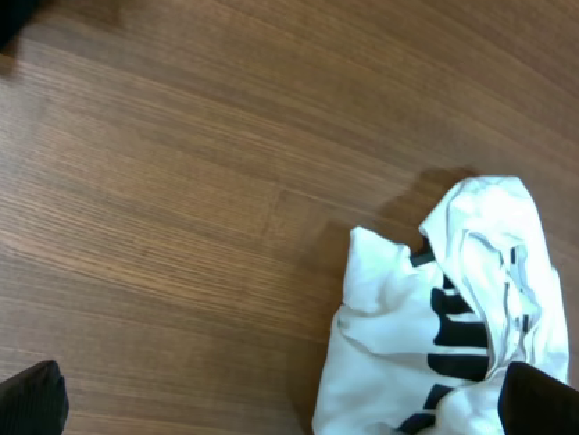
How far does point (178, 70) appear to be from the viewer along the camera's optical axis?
1.016 ft

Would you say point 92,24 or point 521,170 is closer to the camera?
point 92,24

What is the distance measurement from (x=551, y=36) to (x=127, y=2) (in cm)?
37.4

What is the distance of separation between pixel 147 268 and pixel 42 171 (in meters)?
0.09

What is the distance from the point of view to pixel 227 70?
1.052ft

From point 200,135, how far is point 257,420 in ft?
0.70

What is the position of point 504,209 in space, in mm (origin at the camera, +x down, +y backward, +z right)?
(-6, -357, 170)

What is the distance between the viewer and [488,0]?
39.5cm

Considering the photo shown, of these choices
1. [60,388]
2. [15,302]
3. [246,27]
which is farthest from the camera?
[246,27]

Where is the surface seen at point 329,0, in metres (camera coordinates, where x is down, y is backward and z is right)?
(-0.165, -0.345, 0.031)

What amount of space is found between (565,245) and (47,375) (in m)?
0.47

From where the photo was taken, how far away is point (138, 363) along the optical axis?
12.07 inches

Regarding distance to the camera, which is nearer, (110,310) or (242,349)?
(110,310)

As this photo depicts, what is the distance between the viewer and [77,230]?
0.956 feet

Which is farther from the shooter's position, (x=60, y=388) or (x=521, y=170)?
(x=521, y=170)

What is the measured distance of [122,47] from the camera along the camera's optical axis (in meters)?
0.30

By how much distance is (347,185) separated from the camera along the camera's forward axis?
1.165ft

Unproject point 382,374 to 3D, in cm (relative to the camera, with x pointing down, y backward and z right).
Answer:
(11.6, -33.1, 6.9)

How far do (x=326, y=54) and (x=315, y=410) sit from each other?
0.882ft

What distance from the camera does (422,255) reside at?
364 millimetres

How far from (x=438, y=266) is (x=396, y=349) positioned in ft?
0.23

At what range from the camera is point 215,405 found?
32.6 cm

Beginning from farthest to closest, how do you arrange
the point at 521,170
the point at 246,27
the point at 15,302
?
the point at 521,170, the point at 246,27, the point at 15,302
